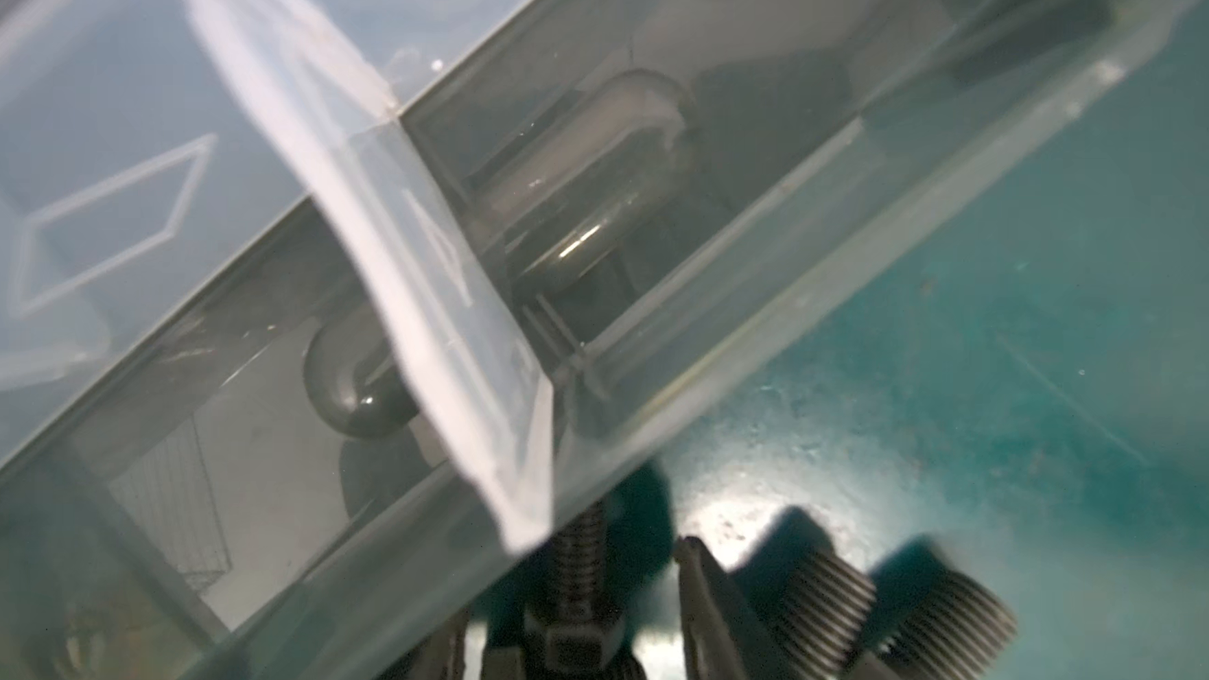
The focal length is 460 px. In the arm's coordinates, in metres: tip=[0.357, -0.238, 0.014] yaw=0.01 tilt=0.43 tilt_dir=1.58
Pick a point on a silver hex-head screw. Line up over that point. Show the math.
Silver hex-head screw: at (574, 639)
Spot straight below the gripper: (569, 576)
Error right in the image ~ 0.001 m
Error up in the image ~ -0.011 m
Image right, in the arm's axes = (cos(yaw), sin(yaw)) = (cos(0.01), sin(0.01)) = (1.000, 0.010)
Image up, in the arm's axes = (-sin(yaw), cos(yaw)) = (-0.010, 1.000)
Move = error right * image right + error up * image up = 0.001 * (1.000, 0.010) + (-0.011) * (-0.010, 1.000) = (0.001, -0.011) m
New position = tip + move = (0.357, -0.238) + (0.001, -0.011) = (0.358, -0.249) m
Length of the move = sqrt(0.001**2 + (-0.011)**2) = 0.011 m
Lined up already (within 0.02 m)? 0.011 < 0.02, so yes
